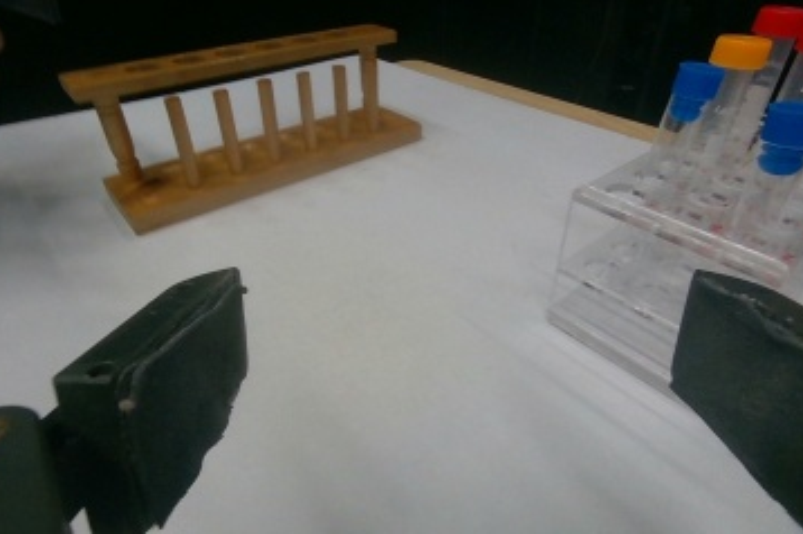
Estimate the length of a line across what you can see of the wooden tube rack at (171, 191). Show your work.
Physical span: about 19.3 cm
Edge pixels: (112, 150), (374, 82)
Apparent span = sqrt((374 - 112)^2 + (150 - 82)^2) = 271 px
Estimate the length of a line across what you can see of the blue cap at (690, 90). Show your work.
Physical span: about 1.5 cm
Edge pixels: (673, 85), (711, 97)
Apparent span = sqrt((711 - 673)^2 + (97 - 85)^2) = 40 px
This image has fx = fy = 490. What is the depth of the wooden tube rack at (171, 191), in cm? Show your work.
Distance from the camera = focal length * physical span / apparent span = 490 * 19.3 / 271 = 34.9 cm
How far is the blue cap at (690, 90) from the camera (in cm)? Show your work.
Distance from the camera = focal length * physical span / apparent span = 490 * 1.5 / 40 = 18.4 cm
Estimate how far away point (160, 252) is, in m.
0.291
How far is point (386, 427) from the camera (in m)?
0.192
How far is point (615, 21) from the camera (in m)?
1.431
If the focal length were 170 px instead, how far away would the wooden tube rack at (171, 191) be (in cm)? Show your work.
Distance from the camera = focal length * physical span / apparent span = 170 * 19.3 / 271 = 12.1 cm
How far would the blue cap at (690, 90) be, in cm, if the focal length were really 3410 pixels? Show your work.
Distance from the camera = focal length * physical span / apparent span = 3410 * 1.5 / 40 = 127.9 cm
